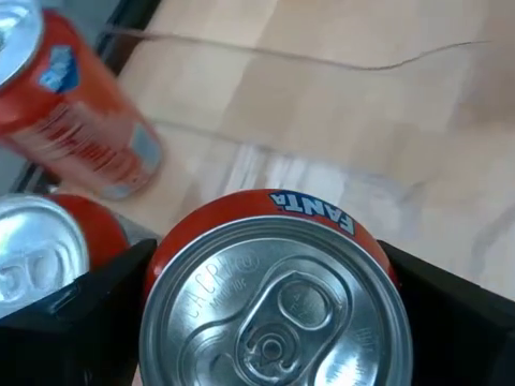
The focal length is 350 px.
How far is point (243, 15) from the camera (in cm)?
27.7
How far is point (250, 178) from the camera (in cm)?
23.2
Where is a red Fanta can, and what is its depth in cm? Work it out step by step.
Position in the image: (273, 290)
Endpoints: (145, 287), (396, 287)
Size in pixels = 396 − 145 = 251 px
Real size ≈ 5.3 cm
Depth = focal length × real size ÷ size in pixels = 350 × 5.3 ÷ 251 = 7.4 cm
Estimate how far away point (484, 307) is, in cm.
6.3
